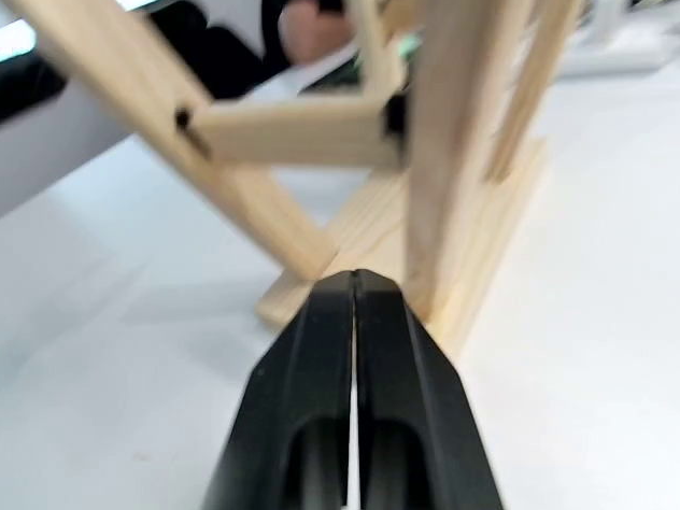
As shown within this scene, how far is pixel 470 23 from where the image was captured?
0.064 m

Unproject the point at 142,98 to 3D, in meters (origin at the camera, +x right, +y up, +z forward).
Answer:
(-0.078, 0.062, 0.133)

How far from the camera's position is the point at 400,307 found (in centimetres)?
7.3

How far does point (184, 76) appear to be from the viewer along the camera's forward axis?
0.144 m

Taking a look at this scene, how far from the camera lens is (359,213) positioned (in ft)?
0.893

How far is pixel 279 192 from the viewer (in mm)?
196

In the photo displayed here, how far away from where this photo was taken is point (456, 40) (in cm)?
6.7

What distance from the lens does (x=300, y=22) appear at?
31.57 inches

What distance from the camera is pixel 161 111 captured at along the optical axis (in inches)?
5.46

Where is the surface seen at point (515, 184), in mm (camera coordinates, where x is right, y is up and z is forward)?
(139, 55, 260)

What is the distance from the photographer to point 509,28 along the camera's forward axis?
0.063 meters
